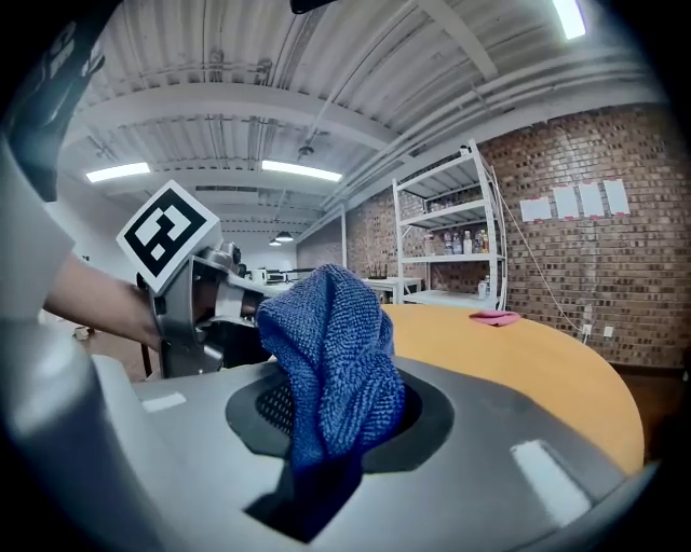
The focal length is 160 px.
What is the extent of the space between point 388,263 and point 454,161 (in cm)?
193.3

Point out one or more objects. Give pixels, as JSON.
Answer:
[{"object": "blue woven cloth", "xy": [330, 367]}]

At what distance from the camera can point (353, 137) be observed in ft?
5.72

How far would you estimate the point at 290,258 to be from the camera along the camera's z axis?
17.159ft

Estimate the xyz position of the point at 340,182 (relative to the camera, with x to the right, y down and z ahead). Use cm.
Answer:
(-8.2, -201.2, 330.5)

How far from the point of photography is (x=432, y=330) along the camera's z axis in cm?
48.8

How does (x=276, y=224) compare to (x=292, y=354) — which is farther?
(x=276, y=224)

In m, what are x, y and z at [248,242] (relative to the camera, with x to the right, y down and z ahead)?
(-3.078, -1.031, 4.762)

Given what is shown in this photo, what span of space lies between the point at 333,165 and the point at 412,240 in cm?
215.4

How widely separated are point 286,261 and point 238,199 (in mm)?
2432

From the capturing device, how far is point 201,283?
102mm

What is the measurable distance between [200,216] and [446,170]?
6.146 feet

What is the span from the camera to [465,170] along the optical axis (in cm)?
121.6

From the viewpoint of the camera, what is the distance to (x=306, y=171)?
211.7cm

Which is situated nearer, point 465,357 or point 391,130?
point 465,357

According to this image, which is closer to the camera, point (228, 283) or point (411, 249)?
point (228, 283)

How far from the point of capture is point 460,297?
1.45m

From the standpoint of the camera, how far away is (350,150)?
2.44 metres
